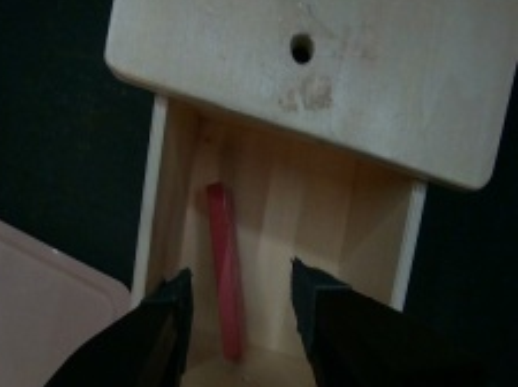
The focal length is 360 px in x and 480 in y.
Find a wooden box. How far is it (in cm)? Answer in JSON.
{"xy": [325, 40], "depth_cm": 12.9}
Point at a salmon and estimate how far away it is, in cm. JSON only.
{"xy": [224, 259], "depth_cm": 22.3}
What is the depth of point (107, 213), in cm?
24.4
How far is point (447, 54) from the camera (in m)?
0.127
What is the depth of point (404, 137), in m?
0.129
